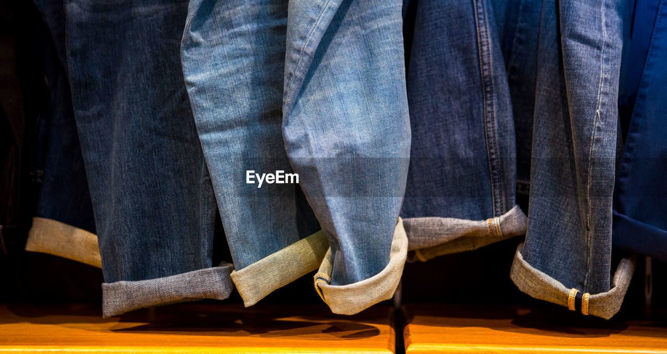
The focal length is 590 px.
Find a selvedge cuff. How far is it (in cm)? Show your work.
Pixel: (572, 295)
Edges: (509, 277), (624, 295)
Apparent span = sqrt((624 - 509)^2 + (295 - 277)^2) = 116 px
Real span ≈ 15.5 cm
Depth = focal length * real span / apparent span = 590 * 15.5 / 116 = 78.8 cm
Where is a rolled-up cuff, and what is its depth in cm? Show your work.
Pixel: (167, 290)
Edges: (102, 301), (230, 279)
Apparent span = sqrt((230 - 102)^2 + (301 - 279)^2) = 130 px
Real span ≈ 17.5 cm
Depth = focal length * real span / apparent span = 590 * 17.5 / 130 = 79.4 cm
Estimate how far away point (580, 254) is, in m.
0.79
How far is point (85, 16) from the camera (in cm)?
81.3
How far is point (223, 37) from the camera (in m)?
0.76
